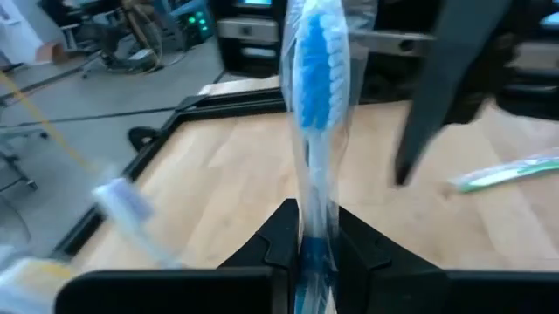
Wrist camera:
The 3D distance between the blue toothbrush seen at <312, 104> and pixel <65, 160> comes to 3.15 metres.
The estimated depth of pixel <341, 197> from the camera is 0.35 metres.
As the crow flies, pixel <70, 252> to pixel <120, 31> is 4.97 metres.
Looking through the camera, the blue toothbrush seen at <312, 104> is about 0.07 metres away.
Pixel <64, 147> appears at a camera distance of 2.74 metres.
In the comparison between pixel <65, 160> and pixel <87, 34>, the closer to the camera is pixel <65, 160>.
